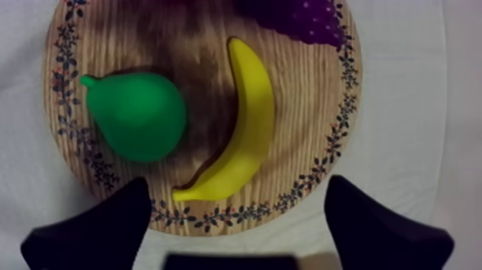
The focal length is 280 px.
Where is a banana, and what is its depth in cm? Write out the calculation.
Location: (252, 122)
Opposite edges: (209, 200), (261, 60)
Size in the image = √((261 - 209)² + (200 - 60)²) = 149 px
Physical size ≈ 12.3 cm
Distance = focal length × physical size / size in the image = 280 × 12.3 / 149 = 23.1 cm
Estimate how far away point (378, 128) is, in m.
0.315
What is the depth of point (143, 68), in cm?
21.2
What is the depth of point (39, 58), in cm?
17.8
